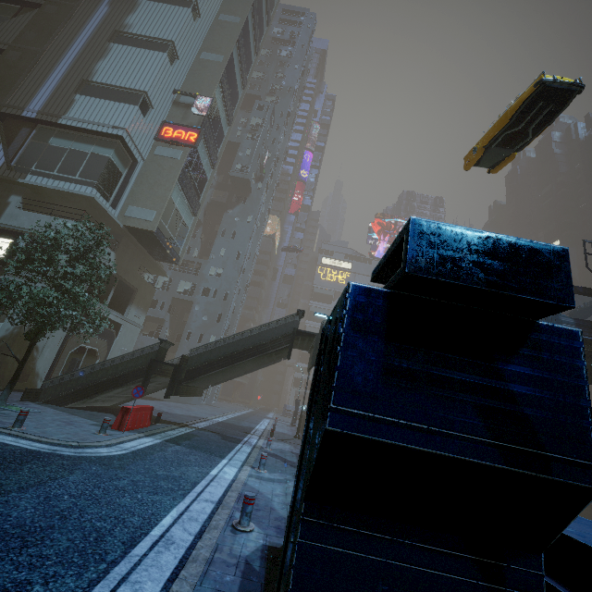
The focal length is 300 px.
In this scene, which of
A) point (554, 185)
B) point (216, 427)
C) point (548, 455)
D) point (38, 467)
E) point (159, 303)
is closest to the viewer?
point (548, 455)

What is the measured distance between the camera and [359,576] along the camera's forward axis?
201 cm

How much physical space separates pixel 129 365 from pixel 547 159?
345 feet

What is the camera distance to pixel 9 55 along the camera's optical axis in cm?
2289

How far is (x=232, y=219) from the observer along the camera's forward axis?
139 feet

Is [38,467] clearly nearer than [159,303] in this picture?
Yes

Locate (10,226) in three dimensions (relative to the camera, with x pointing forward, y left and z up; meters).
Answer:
(18.20, 17.55, 4.29)

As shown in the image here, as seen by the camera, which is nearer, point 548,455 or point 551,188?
point 548,455

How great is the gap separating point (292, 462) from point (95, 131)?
25.0m

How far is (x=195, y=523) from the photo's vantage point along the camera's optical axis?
19.0 feet

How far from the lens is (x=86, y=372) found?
1504 centimetres

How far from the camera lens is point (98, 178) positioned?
2023 centimetres

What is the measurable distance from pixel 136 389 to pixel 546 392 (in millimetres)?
13402

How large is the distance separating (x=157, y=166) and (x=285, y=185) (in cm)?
5820

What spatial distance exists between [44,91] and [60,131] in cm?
361

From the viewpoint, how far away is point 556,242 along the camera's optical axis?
68500 millimetres

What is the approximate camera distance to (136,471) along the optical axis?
7922mm

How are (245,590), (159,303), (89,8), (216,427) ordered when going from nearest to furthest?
(245,590) → (216,427) → (89,8) → (159,303)

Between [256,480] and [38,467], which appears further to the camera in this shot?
[256,480]

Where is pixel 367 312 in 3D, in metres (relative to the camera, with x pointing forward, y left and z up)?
(2.14, -0.52, -0.12)

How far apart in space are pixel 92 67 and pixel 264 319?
58.0m

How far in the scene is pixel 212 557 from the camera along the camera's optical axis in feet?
15.6

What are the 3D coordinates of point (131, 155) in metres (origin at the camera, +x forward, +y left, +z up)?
(22.59, 12.53, 10.70)
